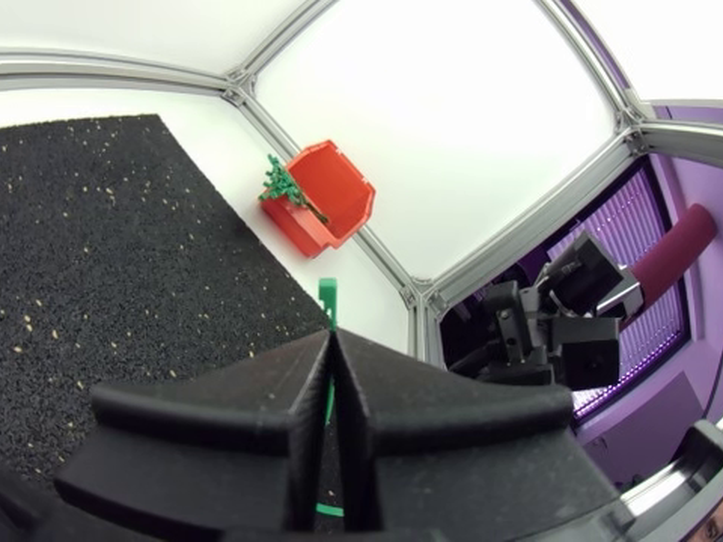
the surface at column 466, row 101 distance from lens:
0.69 m.
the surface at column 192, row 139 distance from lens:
0.47 m.
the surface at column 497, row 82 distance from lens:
0.66 m.
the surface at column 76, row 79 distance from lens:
0.27 m.
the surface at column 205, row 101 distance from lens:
0.59 m.
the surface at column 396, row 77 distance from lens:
0.68 m.
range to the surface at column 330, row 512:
0.26 m.
